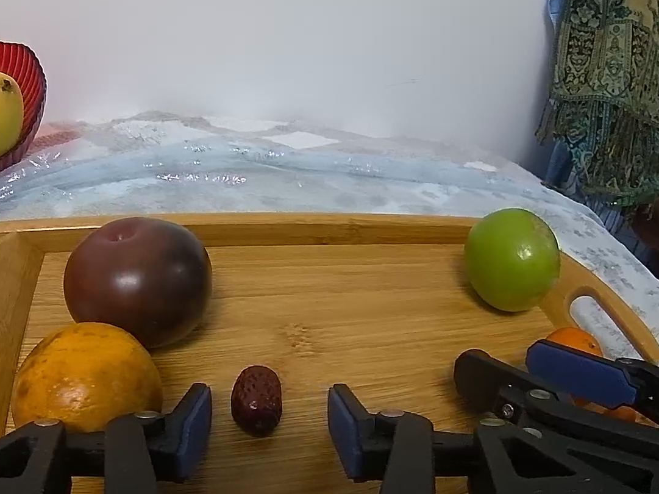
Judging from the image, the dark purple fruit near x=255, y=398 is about 0.027 m long.
